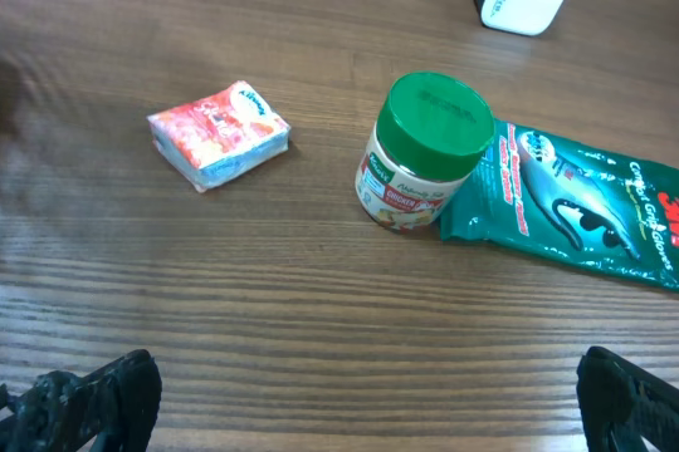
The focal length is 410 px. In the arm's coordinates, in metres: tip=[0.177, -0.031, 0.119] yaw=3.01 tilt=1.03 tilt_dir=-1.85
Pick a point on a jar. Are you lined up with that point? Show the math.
Jar: at (429, 142)
Where the gripper would land if lowered vertically: (301, 427)
Error right in the picture ≈ 0.046 m
Error up in the picture ≈ 0.132 m
Picture right, in the arm's axes = (cos(yaw), sin(yaw)) = (cos(3.01), sin(3.01)) = (-0.991, 0.131)
Picture up, in the arm's axes = (-sin(yaw), cos(yaw)) = (-0.131, -0.991)
Move = error right · picture right + error up · picture up = 0.046 · (-0.991, 0.131) + 0.132 · (-0.131, -0.991) = (-0.063, -0.125) m
Goal = tip + move = (0.177, -0.031) + (-0.063, -0.125) = (0.114, -0.156) m
Length of the move = √((-0.063)² + (-0.125)²) = 0.140 m
Lined up (within 0.02 m)? 0.140 ≥ 0.02, so no
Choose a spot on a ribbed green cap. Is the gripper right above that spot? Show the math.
Ribbed green cap: at (435, 118)
Where the gripper would land if lowered vertically: (301, 427)
Error right in the picture ≈ 0.051 m
Error up in the picture ≈ 0.150 m
Picture right, in the arm's axes = (cos(yaw), sin(yaw)) = (cos(3.01), sin(3.01)) = (-0.991, 0.131)
Picture up, in the arm's axes = (-sin(yaw), cos(yaw)) = (-0.131, -0.991)
Move = error right · picture right + error up · picture up = 0.051 · (-0.991, 0.131) + 0.150 · (-0.131, -0.991) = (-0.070, -0.142) m
Goal = tip + move = (0.177, -0.031) + (-0.070, -0.142) = (0.107, -0.173) m
Length of the move = √((-0.070)² + (-0.142)²) = 0.158 m
Lined up (within 0.02 m)? 0.158 ≥ 0.02, so no
